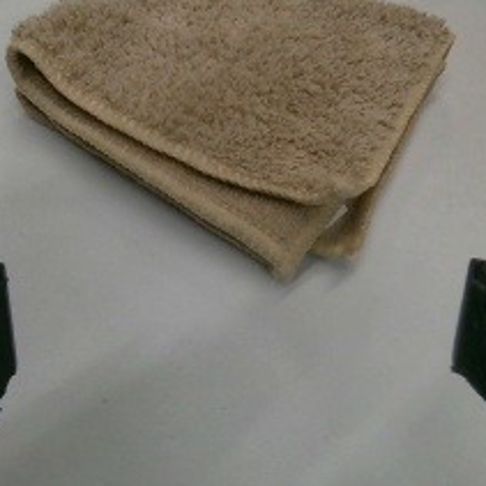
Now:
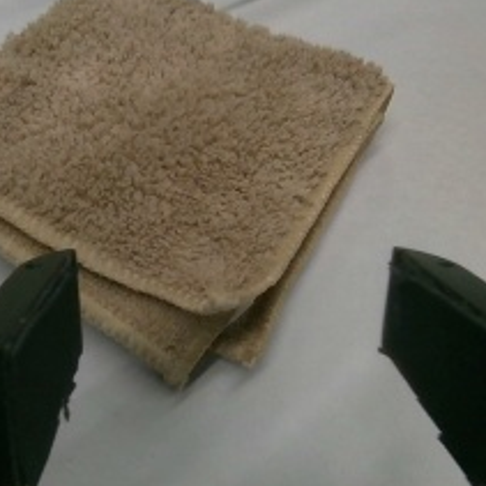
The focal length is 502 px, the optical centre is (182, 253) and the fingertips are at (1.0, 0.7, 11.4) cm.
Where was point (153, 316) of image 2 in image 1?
[265, 212]
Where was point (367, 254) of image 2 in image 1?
[437, 181]
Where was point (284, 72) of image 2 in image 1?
[356, 21]
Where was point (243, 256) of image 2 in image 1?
[342, 163]
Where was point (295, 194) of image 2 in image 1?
[379, 119]
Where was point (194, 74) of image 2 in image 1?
[274, 22]
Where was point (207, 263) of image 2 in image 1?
[308, 171]
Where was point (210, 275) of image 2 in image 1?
[315, 177]
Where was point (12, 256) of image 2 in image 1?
[127, 162]
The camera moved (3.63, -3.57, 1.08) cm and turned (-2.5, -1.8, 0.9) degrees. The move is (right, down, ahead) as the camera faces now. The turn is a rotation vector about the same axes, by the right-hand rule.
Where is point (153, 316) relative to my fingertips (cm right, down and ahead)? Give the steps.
Same point in image 1: (265, 212)
Lens distortion: small
Without the rotation = (265, 212) rotated by (2.5, 1.8, -0.9) degrees = (281, 188)
Disparity in x = 281 - 153 = 128 px
Pixels from centre = 281 - 182 = 99 px
Depth = (focal length · move right - pixels from centre · move ahead) / disparity = (502 · 3.63 - 99 · 1.08) / 128 = (1822.26 - 106.92) / 128 = 1715.34 / 128 = 13.4 cm
Right of the camera = (x - centre x) · depth / focal length = (153 - 182) · 13.4 / 502 = -0.8 cm
Down from the camera = (y - centre y) · depth / focal length = (316 - 253) · 13.4 / 502 = 1.7 cm
From the fingertips = (right, down, depth) - fingertips = (-0.8, 1.7, 13.4) - (1.0, 0.7, 11.4) = (-1.8, 1.0, 2.0) cm
Is that point where the fingertips would close? no
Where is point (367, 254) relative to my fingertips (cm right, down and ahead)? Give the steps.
Same point in image 1: (437, 181)
Lens distortion: small
Without the rotation = (437, 181) rotated by (2.5, 1.8, -0.9) degrees = (458, 153)
Disparity in y = 153 - 254 = -101 px
Pixels from centre = 153 - 253 = -100 px
Depth = (focal length · move down - pixels from centre · move ahead) / disparity = (502 · (-3.57) - (-100) · 1.08) / (-101) = (-1792.14 - (-108)) / (-101) = -1684.14 / (-101) = 16.7 cm
Right of the camera = (x - centre x) · depth / focal length = (367 - 182) · 16.7 / 502 = 6.2 cm
Down from the camera = (y - centre y) · depth / focal length = (254 - 253) · 16.7 / 502 = 0.0 cm
From the fingertips = (right, down, depth) - fingertips = (6.2, 0.0, 16.7) - (1.0, 0.7, 11.4) = (5.2, -0.7, 5.3) cm
Is that point where the fingertips would close? no
